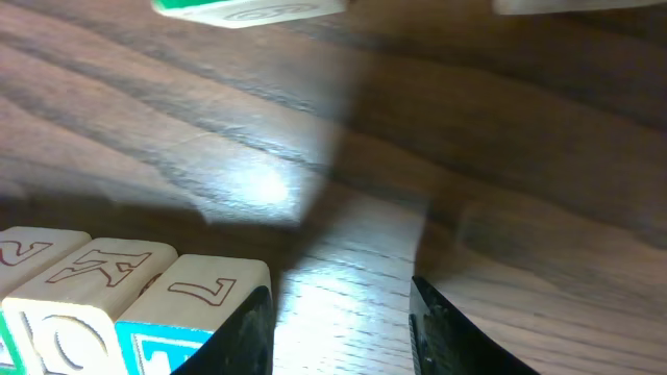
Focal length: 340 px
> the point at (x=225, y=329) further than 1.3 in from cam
yes
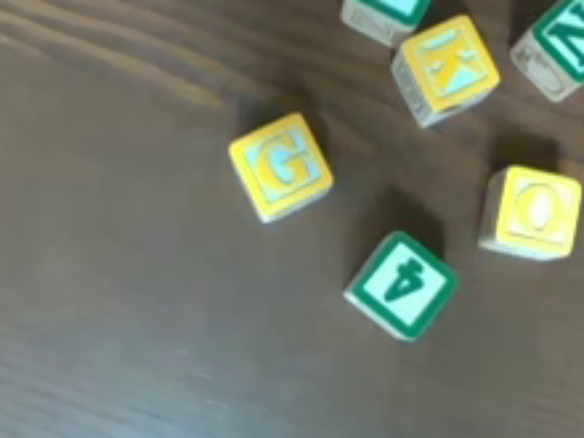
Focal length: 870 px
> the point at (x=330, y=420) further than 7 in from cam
yes
